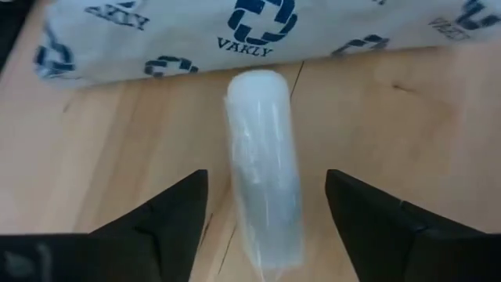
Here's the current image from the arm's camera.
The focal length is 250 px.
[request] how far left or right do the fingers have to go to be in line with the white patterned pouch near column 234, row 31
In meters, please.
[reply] 0.016 m left
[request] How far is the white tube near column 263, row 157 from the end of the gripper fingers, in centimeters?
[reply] 1.3 cm
